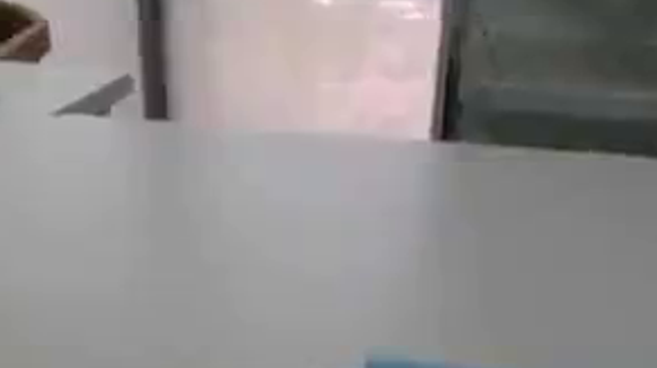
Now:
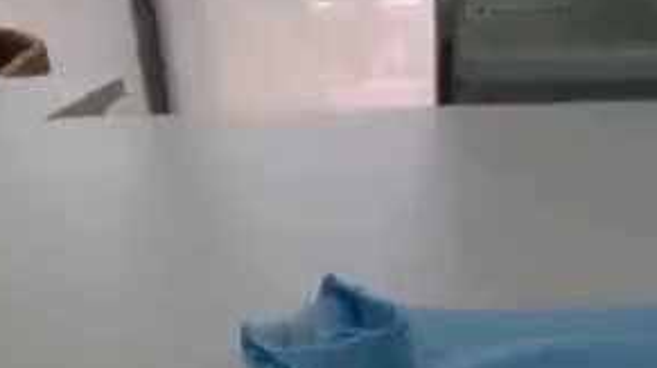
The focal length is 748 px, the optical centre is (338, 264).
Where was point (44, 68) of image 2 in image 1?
[45, 48]
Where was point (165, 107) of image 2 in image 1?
[162, 93]
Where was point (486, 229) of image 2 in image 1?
[484, 277]
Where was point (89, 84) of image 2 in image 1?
[98, 79]
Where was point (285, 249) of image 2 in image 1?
[291, 281]
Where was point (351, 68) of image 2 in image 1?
[350, 72]
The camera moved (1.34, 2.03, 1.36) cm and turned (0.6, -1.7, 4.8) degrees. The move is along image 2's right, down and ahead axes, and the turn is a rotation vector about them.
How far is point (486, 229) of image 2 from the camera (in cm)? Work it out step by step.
In image 1: (484, 277)
Lens distortion: small
Without the rotation = (484, 277) rotated by (-0.6, 1.7, -4.8) degrees = (508, 272)
Parallax in y = 272 - 229 = 43 px
Pixels from centre = 272 - 264 = 8 px
Depth = (focal length × move down - pixels from centre × move ahead) / parallax = (748 × 2.03 - 8 × 1.36) / 43 = (1518.44 - 10.88) / 43 = 1507.56 / 43 = 35.1 cm
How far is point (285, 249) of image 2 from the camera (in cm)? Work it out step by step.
In image 1: (291, 281)
Lens distortion: small
Without the rotation = (291, 281) rotated by (-0.6, 1.7, -4.8) degrees = (315, 292)
Parallax in y = 292 - 249 = 43 px
Pixels from centre = 292 - 264 = 28 px
Depth = (focal length × move down - pixels from centre × move ahead) / parallax = (748 × 2.03 - 28 × 1.36) / 43 = (1518.44 - 38.08) / 43 = 1480.36 / 43 = 34.4 cm
